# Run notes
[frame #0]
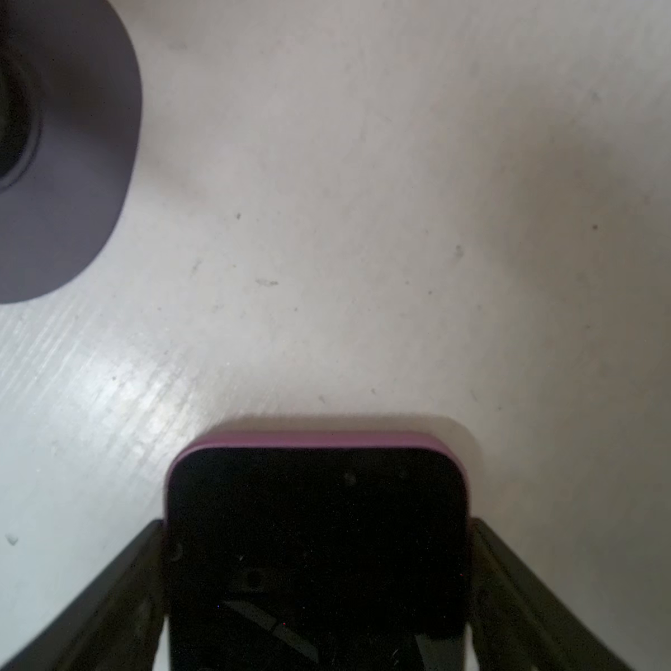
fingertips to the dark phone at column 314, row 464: 25 mm
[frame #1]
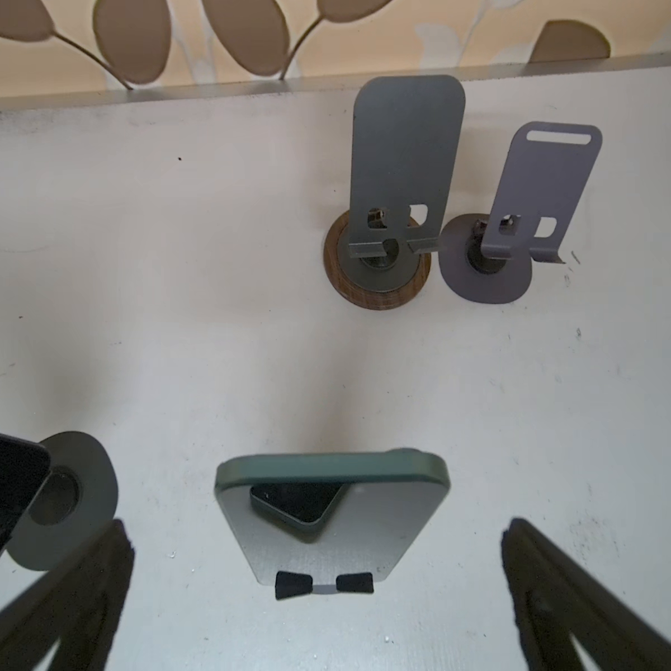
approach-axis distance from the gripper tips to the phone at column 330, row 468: 17 mm
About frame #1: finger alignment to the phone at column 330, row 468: 5 mm right, 7 mm up
